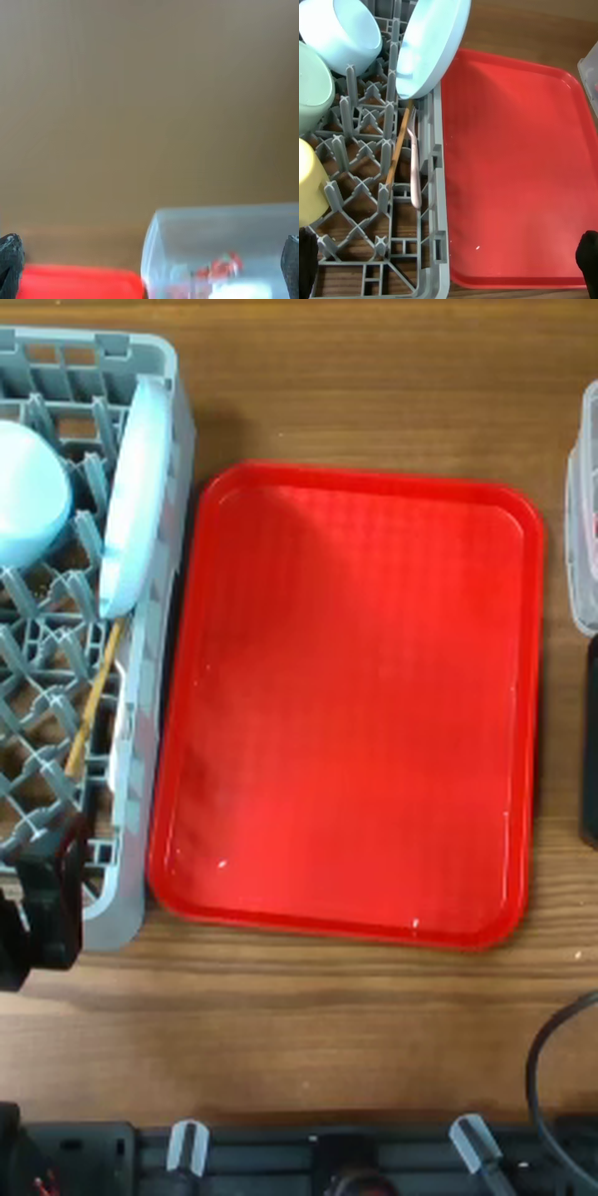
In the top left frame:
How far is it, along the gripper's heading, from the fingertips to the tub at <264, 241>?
Around 26.8 cm forward.

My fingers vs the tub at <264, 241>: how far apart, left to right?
That's 18.2 cm right.

